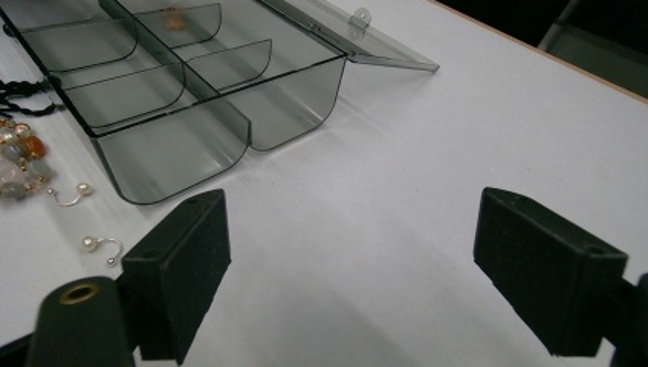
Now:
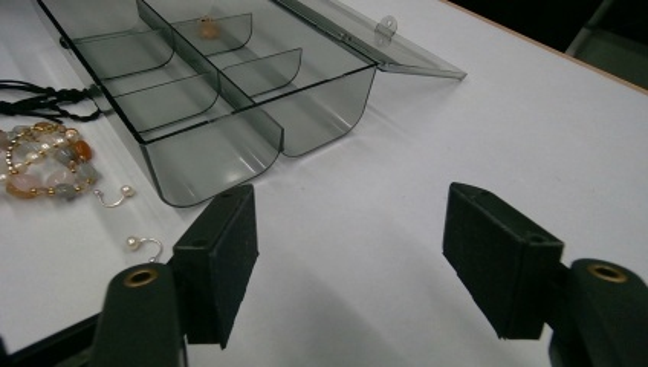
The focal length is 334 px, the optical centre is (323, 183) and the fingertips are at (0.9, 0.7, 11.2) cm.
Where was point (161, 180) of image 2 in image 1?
[118, 177]
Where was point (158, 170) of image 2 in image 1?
[114, 166]
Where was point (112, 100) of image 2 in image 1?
[61, 92]
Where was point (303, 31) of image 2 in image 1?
[272, 21]
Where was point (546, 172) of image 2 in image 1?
[517, 162]
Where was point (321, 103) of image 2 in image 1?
[291, 94]
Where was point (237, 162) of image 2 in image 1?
[202, 157]
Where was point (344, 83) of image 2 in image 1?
[313, 74]
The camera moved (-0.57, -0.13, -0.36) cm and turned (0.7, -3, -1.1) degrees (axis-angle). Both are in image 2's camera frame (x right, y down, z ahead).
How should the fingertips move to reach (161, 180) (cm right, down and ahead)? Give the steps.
Match in image 1: (118, 177)
Lens distortion: small
Without the rotation = (118, 177) rotated by (-0.7, 3, 1.1) degrees = (141, 178)
Parallax in x = 141 - 161 = -20 px
Pixels from centre = 141 - 323 = -182 px
Depth = (focal length * move right - pixels from centre * move ahead) / parallax = (334 * (-0.57) - (-182) * (-0.36)) / (-20) = (-190.38 - 65.52) / (-20) = -255.9 / (-20) = 12.8 cm
Right of the camera = (x - centre x) * depth / focal length = (161 - 323) * 12.8 / 334 = -6.2 cm
Down from the camera = (y - centre y) * depth / focal length = (180 - 183) * 12.8 / 334 = -0.1 cm
Offset = (right, down, depth) - fingertips = (-6.2, -0.1, 12.8) - (0.9, 0.7, 11.2) = (-7.1, -0.8, 1.6) cm
Between the fingers? no
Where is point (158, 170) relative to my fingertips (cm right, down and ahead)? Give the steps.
Match in image 1: (114, 166)
Lens distortion: small
Without the rotation = (114, 166) rotated by (-0.7, 3, 1.1) degrees = (138, 167)
Parallax in x = 138 - 158 = -20 px
Pixels from centre = 138 - 323 = -185 px
Depth = (focal length * move right - pixels from centre * move ahead) / parallax = (334 * (-0.57) - (-185) * (-0.36)) / (-20) = (-190.38 - 66.6) / (-20) = -256.98 / (-20) = 12.8 cm
Right of the camera = (x - centre x) * depth / focal length = (158 - 323) * 12.8 / 334 = -6.3 cm
Down from the camera = (y - centre y) * depth / focal length = (170 - 183) * 12.8 / 334 = -0.5 cm
Offset = (right, down, depth) - fingertips = (-6.3, -0.5, 12.8) - (0.9, 0.7, 11.2) = (-7.2, -1.2, 1.6) cm
Between the fingers? no
